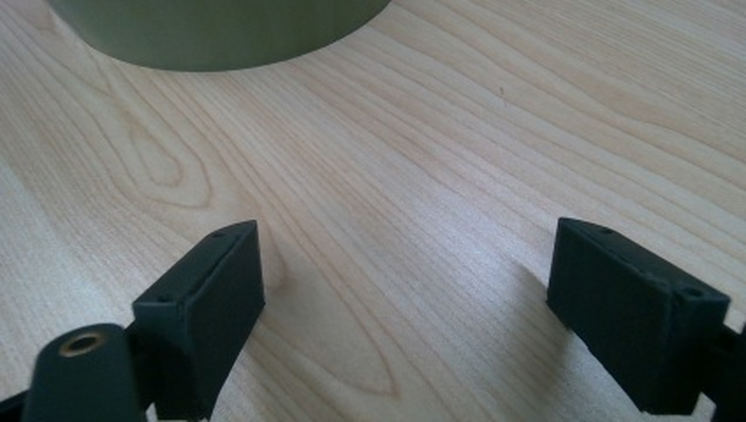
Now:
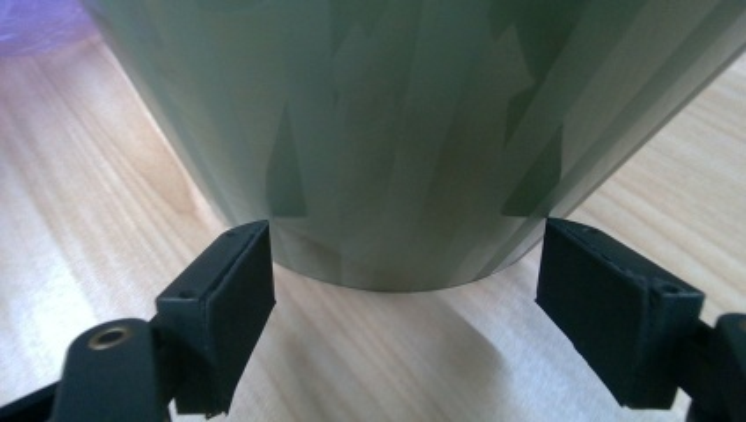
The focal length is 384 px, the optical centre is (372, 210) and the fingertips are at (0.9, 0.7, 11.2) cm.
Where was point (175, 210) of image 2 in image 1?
[36, 27]
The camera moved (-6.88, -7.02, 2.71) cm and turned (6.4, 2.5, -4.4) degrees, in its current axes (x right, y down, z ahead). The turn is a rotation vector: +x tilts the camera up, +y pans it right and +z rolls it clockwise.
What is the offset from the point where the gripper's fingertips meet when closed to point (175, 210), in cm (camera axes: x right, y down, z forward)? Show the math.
In image 1: (36, 27)
Lens distortion: small
Corrected for the turn = (36, 27) rotated by (-6.4, -2.5, 4.4) degrees = (37, 46)
Shift in y = 46 - 210 = -164 px
Pixels from centre = 46 - 210 = -164 px
Depth = (focal length * move down - pixels from centre * move ahead) / shift = (384 * (-7.02) - (-164) * 2.71) / (-164) = (-2695.68 - (-444.44)) / (-164) = -2251.24 / (-164) = 13.7 cm
Right of the camera = (x - centre x) * depth / focal length = (175 - 372) * 13.7 / 384 = -7.0 cm
Down from the camera = (y - centre y) * depth / focal length = (210 - 210) * 13.7 / 384 = 0.0 cm
From the fingertips = (right, down, depth) - fingertips = (-7.0, 0.0, 13.7) - (0.9, 0.7, 11.2) = (-7.9, -0.7, 2.5) cm
If I closed now, would that point be between the fingertips? no
